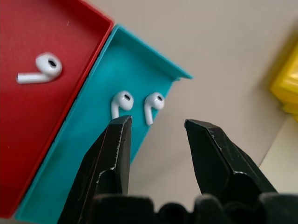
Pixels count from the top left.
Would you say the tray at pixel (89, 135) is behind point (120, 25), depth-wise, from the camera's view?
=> Yes.
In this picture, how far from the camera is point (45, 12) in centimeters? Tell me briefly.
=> 12.8cm, roughly.
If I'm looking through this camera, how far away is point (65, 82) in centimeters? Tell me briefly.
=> Looks like 13.8cm.
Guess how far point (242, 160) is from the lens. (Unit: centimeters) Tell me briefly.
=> 6.6cm from the camera.
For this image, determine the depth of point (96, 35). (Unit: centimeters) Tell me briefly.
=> Estimated at 14.0cm.
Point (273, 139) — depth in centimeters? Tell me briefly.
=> It's 24.3cm away.
